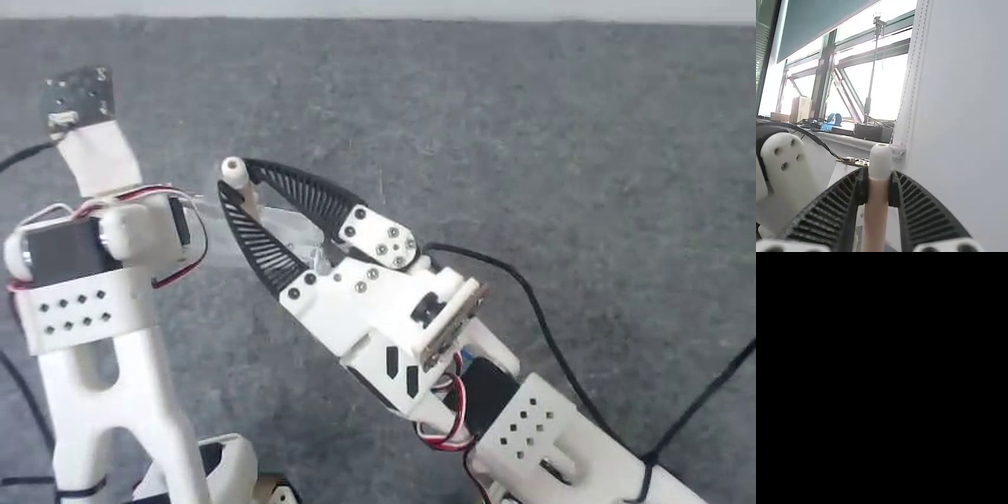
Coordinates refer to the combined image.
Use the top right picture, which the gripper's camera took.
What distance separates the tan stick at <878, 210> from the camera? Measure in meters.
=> 0.127 m, roughly.
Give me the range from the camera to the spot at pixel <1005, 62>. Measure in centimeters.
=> Its depth is about 49.4 cm.
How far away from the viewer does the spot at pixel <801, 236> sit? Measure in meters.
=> The depth is 0.080 m.
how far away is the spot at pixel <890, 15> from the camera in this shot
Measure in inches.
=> It's 48.5 in away.
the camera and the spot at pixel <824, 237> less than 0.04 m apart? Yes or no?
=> No
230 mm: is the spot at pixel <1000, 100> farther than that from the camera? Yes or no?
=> Yes
